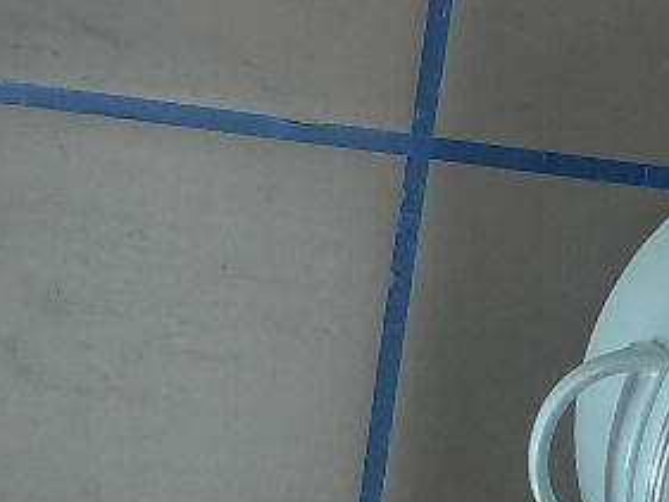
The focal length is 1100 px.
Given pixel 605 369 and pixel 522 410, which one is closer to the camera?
pixel 605 369

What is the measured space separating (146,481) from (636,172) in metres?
0.26

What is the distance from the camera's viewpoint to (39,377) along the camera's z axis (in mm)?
504

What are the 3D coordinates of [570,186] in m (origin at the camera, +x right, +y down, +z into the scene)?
(0.102, -0.028, 0.477)

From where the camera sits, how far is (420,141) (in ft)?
1.56

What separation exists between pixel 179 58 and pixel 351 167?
0.290 feet

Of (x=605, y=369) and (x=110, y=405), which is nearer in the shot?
(x=605, y=369)

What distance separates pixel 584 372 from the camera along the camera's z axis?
368mm

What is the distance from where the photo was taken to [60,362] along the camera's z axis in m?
0.50

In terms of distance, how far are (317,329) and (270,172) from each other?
2.89 inches

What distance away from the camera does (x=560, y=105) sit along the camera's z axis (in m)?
0.47

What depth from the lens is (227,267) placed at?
0.49m

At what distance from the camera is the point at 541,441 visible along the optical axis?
0.38 meters

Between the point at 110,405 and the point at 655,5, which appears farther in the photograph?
the point at 110,405

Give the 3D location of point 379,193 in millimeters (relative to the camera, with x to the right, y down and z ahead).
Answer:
(20, -25, 482)

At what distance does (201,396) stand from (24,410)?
8.1 centimetres

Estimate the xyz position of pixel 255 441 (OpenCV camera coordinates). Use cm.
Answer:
(-3.5, 8.6, 50.4)

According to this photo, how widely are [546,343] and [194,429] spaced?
163 mm

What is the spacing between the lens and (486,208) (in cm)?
48.1

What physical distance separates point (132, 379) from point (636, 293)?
0.740 feet

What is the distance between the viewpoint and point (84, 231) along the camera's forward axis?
0.49m

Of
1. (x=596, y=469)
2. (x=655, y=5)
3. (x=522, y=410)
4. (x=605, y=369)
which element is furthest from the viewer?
(x=522, y=410)

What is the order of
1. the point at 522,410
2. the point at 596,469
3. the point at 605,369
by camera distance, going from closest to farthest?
the point at 605,369, the point at 596,469, the point at 522,410
